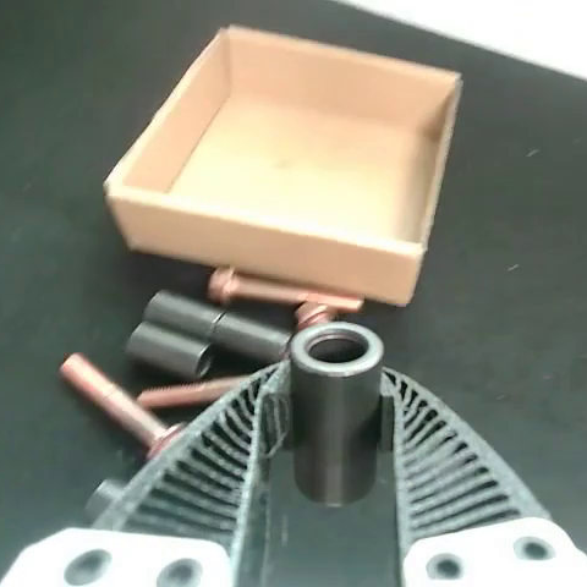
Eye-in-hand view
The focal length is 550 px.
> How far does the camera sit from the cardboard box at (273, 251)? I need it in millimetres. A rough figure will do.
269 mm.
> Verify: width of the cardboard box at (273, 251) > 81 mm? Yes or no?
Yes.
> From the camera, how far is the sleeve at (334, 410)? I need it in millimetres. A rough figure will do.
118 mm.
